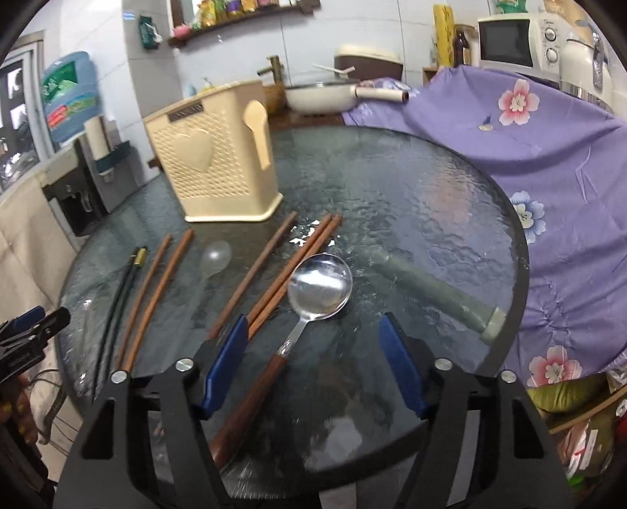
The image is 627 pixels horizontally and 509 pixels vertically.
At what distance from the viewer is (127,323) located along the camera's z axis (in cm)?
17.6

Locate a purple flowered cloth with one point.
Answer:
[531,155]

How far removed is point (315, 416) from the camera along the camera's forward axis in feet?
0.39

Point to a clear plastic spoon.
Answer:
[214, 258]

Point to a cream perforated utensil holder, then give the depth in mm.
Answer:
(214, 167), 242 mm

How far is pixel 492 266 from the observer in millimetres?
181

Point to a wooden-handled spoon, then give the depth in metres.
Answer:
(305, 313), 0.166 metres

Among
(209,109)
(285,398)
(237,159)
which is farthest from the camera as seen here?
(237,159)

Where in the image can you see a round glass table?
(412, 195)

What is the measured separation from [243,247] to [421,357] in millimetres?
209

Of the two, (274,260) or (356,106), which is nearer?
(274,260)

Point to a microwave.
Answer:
[511,37]

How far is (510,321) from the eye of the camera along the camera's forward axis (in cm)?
13.6

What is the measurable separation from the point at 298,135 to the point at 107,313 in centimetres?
57.7

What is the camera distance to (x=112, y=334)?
0.17 m

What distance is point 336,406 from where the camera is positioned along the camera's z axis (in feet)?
0.40

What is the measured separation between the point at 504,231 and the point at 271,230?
266mm

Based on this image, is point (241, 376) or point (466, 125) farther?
point (466, 125)

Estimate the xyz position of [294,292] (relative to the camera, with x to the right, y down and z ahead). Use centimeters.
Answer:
(-1.3, 2.7, 17.1)

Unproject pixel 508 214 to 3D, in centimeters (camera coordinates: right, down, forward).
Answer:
(24.2, -4.9, 22.8)

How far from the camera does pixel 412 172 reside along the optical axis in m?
0.34

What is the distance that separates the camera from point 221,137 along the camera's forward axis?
0.21 m

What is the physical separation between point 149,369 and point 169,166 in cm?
23.1
